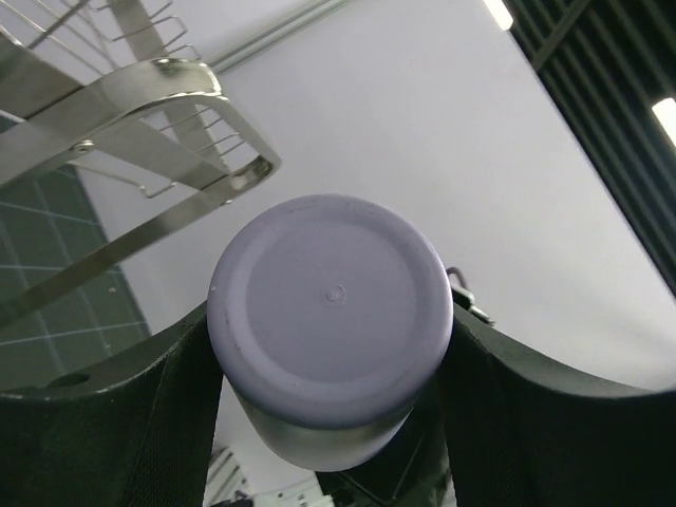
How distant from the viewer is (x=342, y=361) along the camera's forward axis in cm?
9.8

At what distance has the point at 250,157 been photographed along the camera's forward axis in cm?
87.2

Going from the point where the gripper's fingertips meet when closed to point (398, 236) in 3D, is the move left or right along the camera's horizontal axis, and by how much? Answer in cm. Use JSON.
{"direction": "right", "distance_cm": 2.0}

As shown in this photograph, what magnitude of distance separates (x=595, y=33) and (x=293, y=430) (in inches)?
105.62

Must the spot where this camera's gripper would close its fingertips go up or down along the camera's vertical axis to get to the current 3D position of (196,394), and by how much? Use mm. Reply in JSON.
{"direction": "down", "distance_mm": 19}

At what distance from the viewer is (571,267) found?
0.805 meters

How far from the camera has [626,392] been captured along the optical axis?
6.3cm

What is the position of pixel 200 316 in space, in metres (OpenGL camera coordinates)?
(-0.041, -0.018, -0.122)

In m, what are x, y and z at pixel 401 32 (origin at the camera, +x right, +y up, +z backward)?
(0.133, 0.472, -0.868)

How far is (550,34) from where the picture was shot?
2.319 m

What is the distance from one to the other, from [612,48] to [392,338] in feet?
8.286

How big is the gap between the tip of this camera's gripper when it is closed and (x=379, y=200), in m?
0.712

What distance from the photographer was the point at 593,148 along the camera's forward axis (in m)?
2.433

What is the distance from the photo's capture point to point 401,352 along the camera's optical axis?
0.327 ft

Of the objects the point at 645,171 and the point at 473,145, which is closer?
the point at 473,145

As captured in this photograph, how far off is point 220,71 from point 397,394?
931 millimetres

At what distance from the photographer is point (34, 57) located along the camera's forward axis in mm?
146

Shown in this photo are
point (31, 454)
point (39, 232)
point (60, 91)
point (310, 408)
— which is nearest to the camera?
point (31, 454)

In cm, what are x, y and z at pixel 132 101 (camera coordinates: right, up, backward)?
(-8.6, 6.4, -17.1)

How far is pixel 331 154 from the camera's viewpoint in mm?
858

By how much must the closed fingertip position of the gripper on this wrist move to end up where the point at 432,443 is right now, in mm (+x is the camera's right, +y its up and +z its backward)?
(57, -89, -88)

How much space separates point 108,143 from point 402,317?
18.9cm

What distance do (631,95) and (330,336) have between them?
8.413 ft

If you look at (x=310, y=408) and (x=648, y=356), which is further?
(x=648, y=356)

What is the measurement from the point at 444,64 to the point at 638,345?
2.212 ft

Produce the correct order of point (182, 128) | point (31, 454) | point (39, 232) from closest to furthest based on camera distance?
point (31, 454) < point (182, 128) < point (39, 232)
